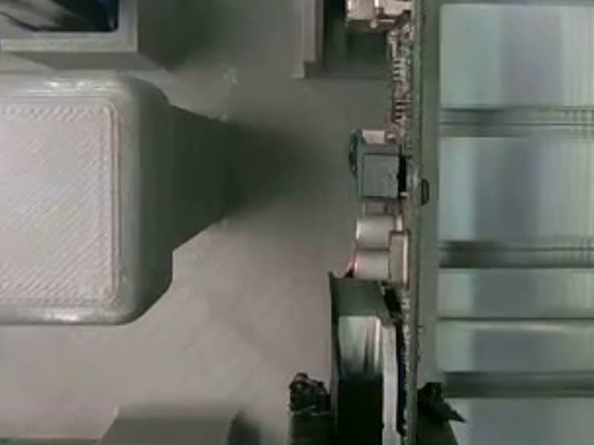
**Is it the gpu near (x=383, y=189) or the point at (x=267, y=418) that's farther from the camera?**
The point at (x=267, y=418)

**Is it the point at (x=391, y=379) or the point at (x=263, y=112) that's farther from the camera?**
The point at (x=263, y=112)

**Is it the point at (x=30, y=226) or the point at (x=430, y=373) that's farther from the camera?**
The point at (x=430, y=373)

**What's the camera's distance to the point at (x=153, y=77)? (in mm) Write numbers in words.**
Two hundred twenty-six millimetres

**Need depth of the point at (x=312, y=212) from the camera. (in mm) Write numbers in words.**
Two hundred twenty-nine millimetres

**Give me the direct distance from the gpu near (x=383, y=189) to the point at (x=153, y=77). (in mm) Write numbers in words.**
One hundred seven millimetres

